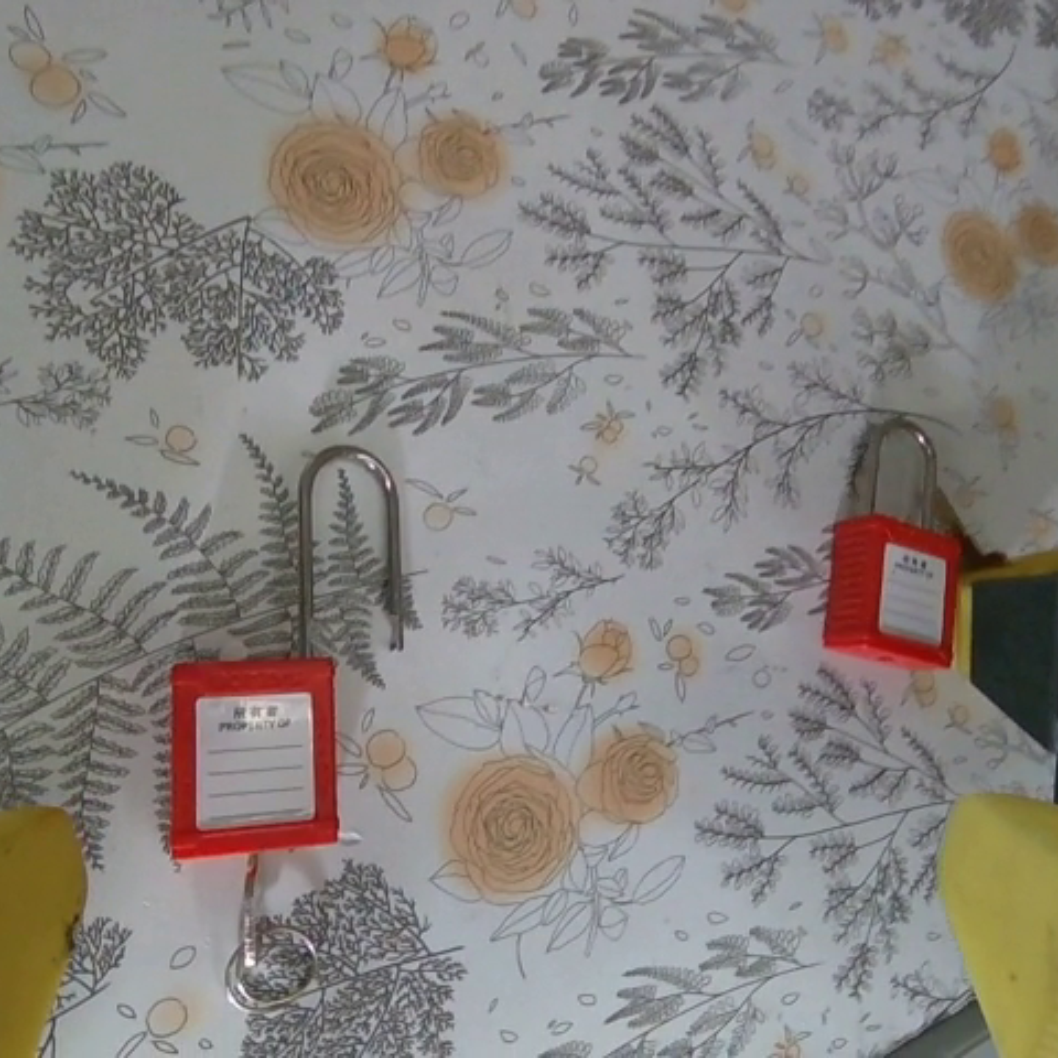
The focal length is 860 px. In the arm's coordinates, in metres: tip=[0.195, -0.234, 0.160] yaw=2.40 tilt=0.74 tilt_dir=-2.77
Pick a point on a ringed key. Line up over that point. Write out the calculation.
Ringed key: pixel (270, 959)
Going straight down, the gripper lands at: (317, 769)
Offset right in the picture ≈ -0.006 m
Offset up in the picture ≈ -0.048 m
Picture right, in the arm's axes = (cos(yaw), sin(yaw)) = (cos(2.40), sin(2.40)) = (-0.737, 0.675)
Picture up, in the arm's axes = (-sin(yaw), cos(yaw)) = (-0.675, -0.737)
Move = offset right · picture right + offset up · picture up = -0.006 · (-0.737, 0.675) + (-0.048) · (-0.675, -0.737) = (0.037, 0.031) m
New position = tip + move = (0.195, -0.234) + (0.037, 0.031) = (0.232, -0.203) m
Length of the move = √(0.037² + 0.031²) = 0.048 m
Already lined up (within 0.02 m)? 0.048 ≥ 0.02, so no
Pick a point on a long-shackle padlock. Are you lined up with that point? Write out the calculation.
Long-shackle padlock: pixel (252, 754)
Going straight down, the gripper lands at: (317, 769)
Offset right in the picture ≈ -0.015 m
Offset up in the picture ≈ 0.004 m
Picture right, in the arm's axes = (cos(yaw), sin(yaw)) = (cos(2.40), sin(2.40)) = (-0.737, 0.675)
Picture up, in the arm's axes = (-sin(yaw), cos(yaw)) = (-0.675, -0.737)
Move = offset right · picture right + offset up · picture up = -0.015 · (-0.737, 0.675) + 0.004 · (-0.675, -0.737) = (0.008, -0.013) m
New position = tip + move = (0.195, -0.234) + (0.008, -0.013) = (0.203, -0.247) m
Length of the move = √(0.008² + (-0.013)²) = 0.015 m
Lined up (within 0.02 m)? 0.015 < 0.02, so yes
